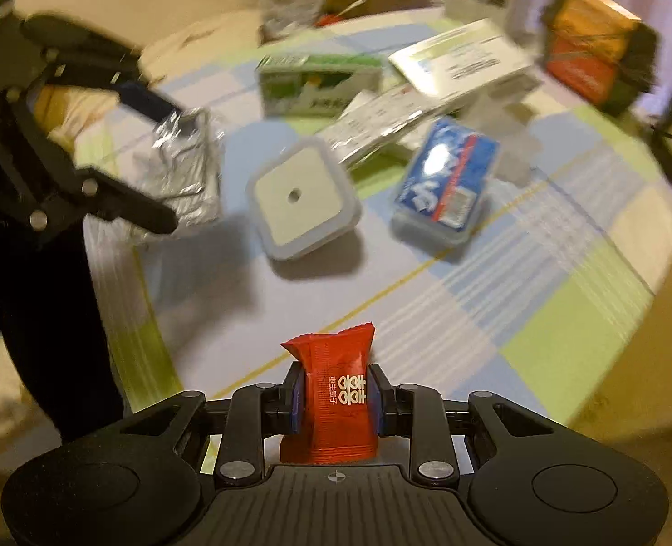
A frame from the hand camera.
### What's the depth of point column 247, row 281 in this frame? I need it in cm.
21.8

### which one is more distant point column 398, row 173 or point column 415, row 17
point column 415, row 17

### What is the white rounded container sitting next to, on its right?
It is next to a small clear container with a blue and red label.

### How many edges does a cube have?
A cube has twelve edges.

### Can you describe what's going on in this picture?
A black gripper is in the foreground above a table covered with a checked cloth, with a small red packet between its jaws. Further back are several small boxes and containers, including a white rounded one and one with a blue label. Part of another black robotic arm or gripper reaches in from the left.

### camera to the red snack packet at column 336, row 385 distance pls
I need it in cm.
14.0

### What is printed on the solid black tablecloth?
It's not black; it's a pale blue, green and white check.

